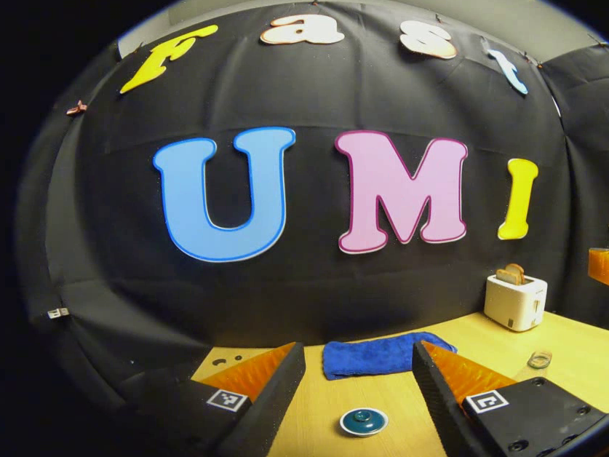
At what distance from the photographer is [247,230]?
502 mm

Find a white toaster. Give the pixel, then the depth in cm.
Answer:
[514,300], 43.5 cm

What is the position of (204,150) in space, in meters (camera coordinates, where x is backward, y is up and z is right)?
(-0.477, 0.197, -0.238)

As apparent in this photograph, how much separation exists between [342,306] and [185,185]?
50.7cm

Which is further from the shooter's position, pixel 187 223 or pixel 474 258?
pixel 474 258

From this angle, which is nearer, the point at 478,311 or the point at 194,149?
the point at 194,149

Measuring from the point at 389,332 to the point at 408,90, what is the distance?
800mm

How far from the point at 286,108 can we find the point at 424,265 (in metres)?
0.57

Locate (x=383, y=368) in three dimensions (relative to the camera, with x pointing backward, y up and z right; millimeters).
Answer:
(-462, -394, 172)

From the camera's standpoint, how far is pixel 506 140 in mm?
471

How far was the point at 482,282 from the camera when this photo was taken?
585 millimetres

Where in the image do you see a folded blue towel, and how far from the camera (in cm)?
(383, 355), 52.3 cm

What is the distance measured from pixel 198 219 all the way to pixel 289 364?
0.45m

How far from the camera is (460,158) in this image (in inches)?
19.26

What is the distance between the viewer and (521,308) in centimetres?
40.6

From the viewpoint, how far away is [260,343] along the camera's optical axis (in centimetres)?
62.8

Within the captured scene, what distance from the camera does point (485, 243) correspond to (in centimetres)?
54.2

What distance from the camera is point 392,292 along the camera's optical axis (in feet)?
1.88

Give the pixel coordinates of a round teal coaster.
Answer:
[363,421]
